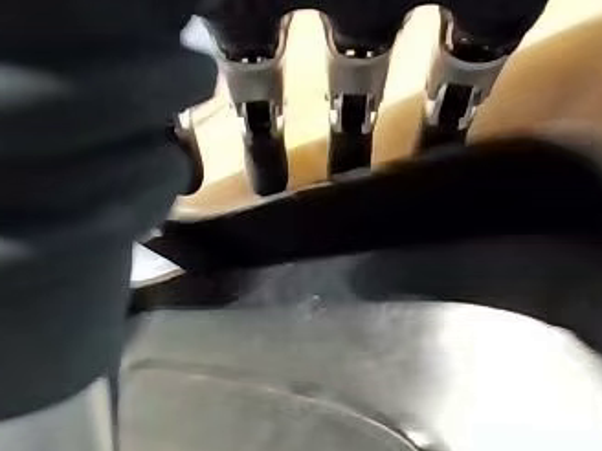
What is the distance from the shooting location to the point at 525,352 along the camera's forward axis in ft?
0.449

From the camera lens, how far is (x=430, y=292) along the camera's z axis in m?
0.161

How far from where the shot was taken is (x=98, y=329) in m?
0.065

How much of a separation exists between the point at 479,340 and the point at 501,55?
7.1cm

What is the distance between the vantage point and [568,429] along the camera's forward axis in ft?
0.410

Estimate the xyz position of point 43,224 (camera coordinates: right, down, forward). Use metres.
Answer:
(-0.024, 0.000, 0.055)

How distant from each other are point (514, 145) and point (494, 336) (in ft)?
0.158

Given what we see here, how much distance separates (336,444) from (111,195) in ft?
0.395

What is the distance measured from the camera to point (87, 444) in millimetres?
71

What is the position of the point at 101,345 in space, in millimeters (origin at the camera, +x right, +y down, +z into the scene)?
(-23, 14, 67)

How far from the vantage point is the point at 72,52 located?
0.051m

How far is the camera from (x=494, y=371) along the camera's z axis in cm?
14.0

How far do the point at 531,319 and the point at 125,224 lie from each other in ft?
0.363

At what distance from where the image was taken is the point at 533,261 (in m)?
0.145

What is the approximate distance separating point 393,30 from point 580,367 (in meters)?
0.087

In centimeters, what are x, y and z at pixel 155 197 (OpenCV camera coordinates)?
(-1.5, -0.3, 6.3)

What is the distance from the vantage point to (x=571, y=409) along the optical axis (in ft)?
0.415
